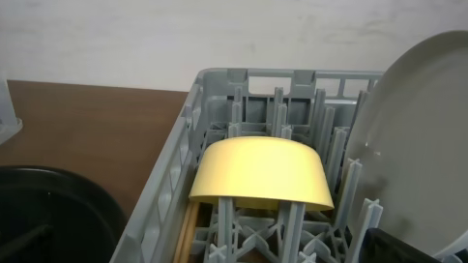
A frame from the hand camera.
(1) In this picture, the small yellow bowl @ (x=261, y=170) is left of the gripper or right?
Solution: right
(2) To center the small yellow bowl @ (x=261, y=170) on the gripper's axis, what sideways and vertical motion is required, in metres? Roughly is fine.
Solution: right by 0.04, down by 0.05
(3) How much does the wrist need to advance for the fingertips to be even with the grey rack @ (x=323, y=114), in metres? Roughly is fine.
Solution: 0.35
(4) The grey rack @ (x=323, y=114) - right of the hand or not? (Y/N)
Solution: Y
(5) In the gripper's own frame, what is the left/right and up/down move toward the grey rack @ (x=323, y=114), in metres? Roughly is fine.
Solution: right by 0.16, down by 0.10
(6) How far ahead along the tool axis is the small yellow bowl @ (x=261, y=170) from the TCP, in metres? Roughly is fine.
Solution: 0.12
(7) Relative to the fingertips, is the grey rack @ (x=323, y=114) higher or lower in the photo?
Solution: higher
